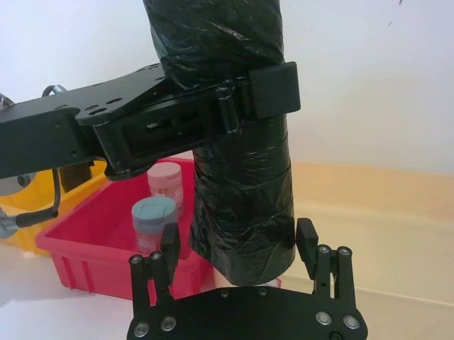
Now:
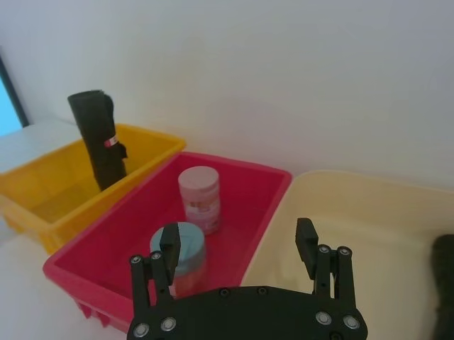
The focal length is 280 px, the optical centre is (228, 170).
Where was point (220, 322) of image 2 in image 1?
on the gripper
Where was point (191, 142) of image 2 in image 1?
hidden
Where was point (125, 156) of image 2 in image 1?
[93, 165]
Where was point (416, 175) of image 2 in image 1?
[333, 162]
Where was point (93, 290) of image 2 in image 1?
[84, 248]
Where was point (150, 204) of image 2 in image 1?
[120, 198]
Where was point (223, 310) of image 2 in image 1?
on the gripper
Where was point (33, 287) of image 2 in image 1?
[9, 276]
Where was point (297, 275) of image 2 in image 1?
hidden
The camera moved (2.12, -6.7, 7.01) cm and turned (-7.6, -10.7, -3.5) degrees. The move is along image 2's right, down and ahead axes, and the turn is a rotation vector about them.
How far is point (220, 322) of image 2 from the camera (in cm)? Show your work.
In image 1: it moves with the camera, so can't triangulate
Estimated depth: about 10.1 cm
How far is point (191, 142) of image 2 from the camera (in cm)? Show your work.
In image 1: hidden, so can't triangulate
Estimated depth: about 51.9 cm
